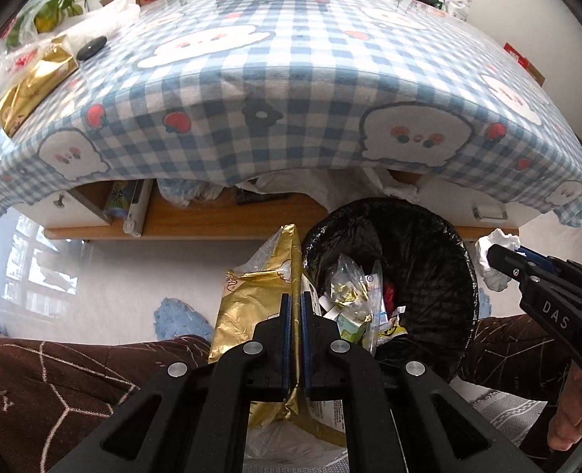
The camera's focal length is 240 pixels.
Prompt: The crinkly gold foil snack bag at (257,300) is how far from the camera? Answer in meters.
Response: 0.136

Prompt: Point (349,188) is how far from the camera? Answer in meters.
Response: 0.329

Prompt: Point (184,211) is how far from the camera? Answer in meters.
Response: 0.418

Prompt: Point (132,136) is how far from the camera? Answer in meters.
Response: 0.157

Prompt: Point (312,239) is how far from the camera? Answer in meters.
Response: 0.295

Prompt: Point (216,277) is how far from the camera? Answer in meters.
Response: 0.531

